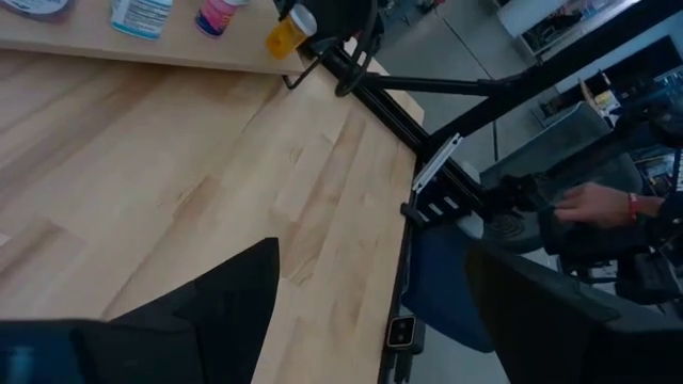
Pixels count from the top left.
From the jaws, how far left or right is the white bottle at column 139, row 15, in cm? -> 23 centimeters to the left
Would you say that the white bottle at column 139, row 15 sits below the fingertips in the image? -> no
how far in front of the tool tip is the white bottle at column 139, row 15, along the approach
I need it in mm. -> 308 millimeters
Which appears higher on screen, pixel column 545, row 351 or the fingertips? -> the fingertips
